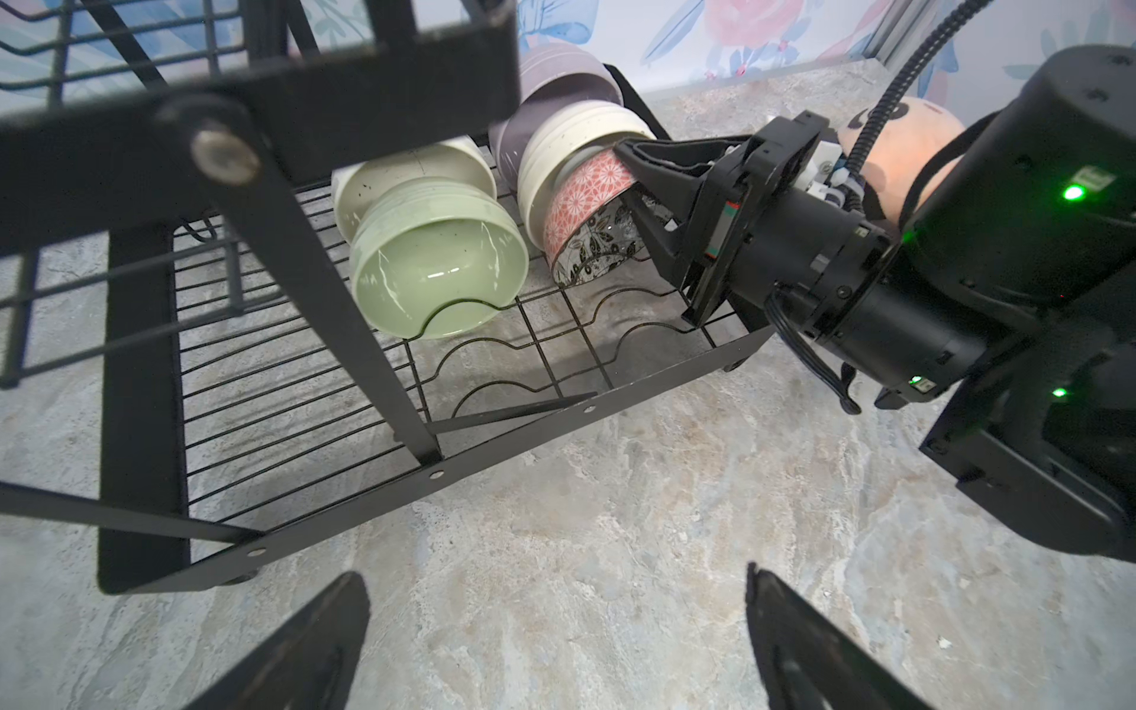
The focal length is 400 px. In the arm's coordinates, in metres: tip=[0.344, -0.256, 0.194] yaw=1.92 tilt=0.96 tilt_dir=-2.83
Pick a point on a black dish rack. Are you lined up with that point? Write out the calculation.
Black dish rack: at (510, 442)
Going straight down, the gripper lands at: (545, 586)
Gap right in the picture ≈ -0.023 m
Gap up in the picture ≈ 0.070 m
Picture right, in the arm's axes = (cos(yaw), sin(yaw)) = (cos(1.92), sin(1.92)) = (-0.342, 0.940)
Picture up, in the arm's axes = (-sin(yaw), cos(yaw)) = (-0.940, -0.342)
Move = gap right · picture right + gap up · picture up = -0.023 · (-0.342, 0.940) + 0.070 · (-0.940, -0.342) = (-0.058, -0.046) m
Target = tip + move = (0.344, -0.256) + (-0.058, -0.046) = (0.286, -0.302) m
Length of the move = √((-0.058)² + (-0.046)²) = 0.074 m
Lined up (within 0.02 m)? 0.074 ≥ 0.02, so no
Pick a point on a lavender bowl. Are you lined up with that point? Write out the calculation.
Lavender bowl: at (560, 66)
Going straight down, the gripper lands at: (545, 586)
Gap right in the picture ≈ 0.003 m
Gap up in the picture ≈ 0.306 m
Picture right, in the arm's axes = (cos(yaw), sin(yaw)) = (cos(1.92), sin(1.92)) = (-0.342, 0.940)
Picture up, in the arm's axes = (-sin(yaw), cos(yaw)) = (-0.940, -0.342)
Move = gap right · picture right + gap up · picture up = 0.003 · (-0.342, 0.940) + 0.306 · (-0.940, -0.342) = (-0.289, -0.102) m
Target = tip + move = (0.344, -0.256) + (-0.289, -0.102) = (0.055, -0.358) m
Length of the move = √((-0.289)² + (-0.102)²) = 0.306 m
Lined up (within 0.02 m)? 0.306 ≥ 0.02, so no
